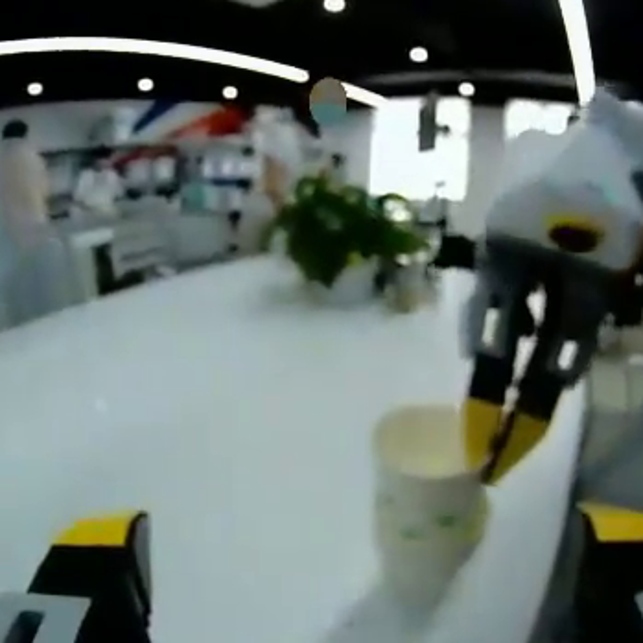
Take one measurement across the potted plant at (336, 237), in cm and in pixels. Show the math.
Physical size ≈ 25.6 cm
Edge pixels: (301, 271), (382, 195)
Size in pixels = sqrt((382 - 301)^2 + (271 - 195)^2) = 111 px
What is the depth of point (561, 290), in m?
0.184
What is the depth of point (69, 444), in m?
0.397
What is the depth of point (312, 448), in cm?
44.0
